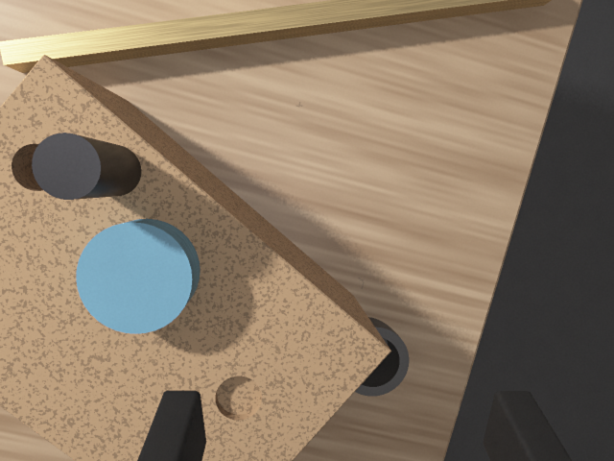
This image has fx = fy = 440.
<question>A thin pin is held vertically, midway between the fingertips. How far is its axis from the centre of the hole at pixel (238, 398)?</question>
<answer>Approx. 3.3 centimetres.</answer>
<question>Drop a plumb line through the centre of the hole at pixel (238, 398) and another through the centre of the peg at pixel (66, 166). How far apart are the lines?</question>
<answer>Approx. 8.4 centimetres.</answer>
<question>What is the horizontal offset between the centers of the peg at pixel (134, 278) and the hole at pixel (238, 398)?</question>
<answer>Approx. 5.2 centimetres.</answer>
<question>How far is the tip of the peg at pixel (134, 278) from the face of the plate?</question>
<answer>Approx. 1.4 centimetres.</answer>
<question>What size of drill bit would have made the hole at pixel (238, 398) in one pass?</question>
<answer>Approx. 1.6 centimetres.</answer>
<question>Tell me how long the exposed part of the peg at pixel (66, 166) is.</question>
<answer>Approx. 3.2 centimetres.</answer>
